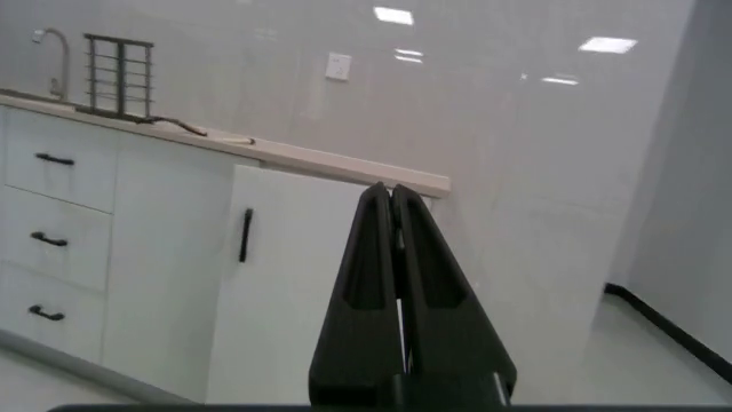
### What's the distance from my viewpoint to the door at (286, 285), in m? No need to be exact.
0.86 metres

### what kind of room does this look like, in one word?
kitchen

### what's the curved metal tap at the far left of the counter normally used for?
it's normally used for running water, like for washing things or filling containers.

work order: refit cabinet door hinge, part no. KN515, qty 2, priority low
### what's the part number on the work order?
it's KN515

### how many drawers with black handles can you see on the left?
there are three drawers with black handles.

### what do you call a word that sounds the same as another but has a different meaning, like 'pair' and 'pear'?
it's called a homophone.

